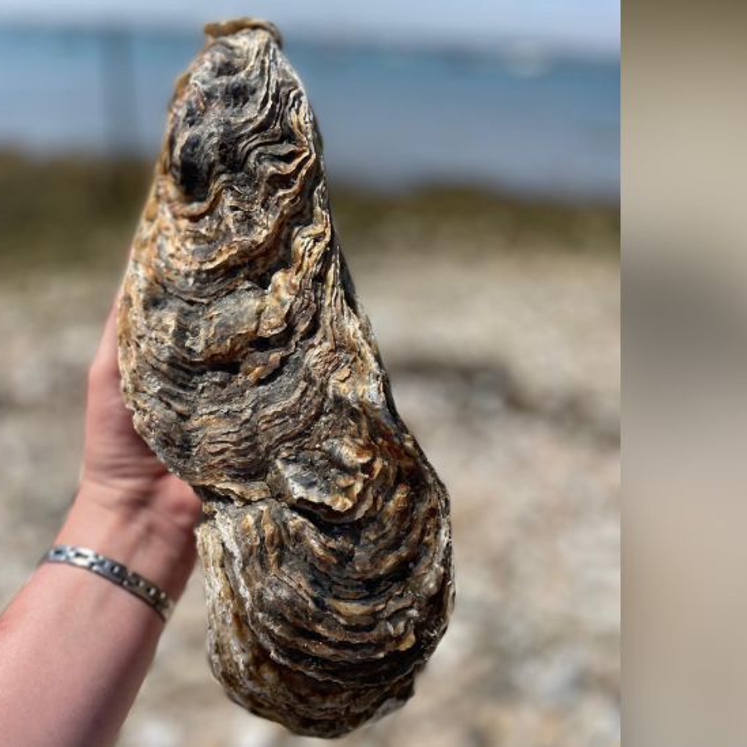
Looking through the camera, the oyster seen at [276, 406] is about 51 centimeters away.
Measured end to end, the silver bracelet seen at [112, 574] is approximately 6 centimeters.
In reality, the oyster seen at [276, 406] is 10 centimeters wide.
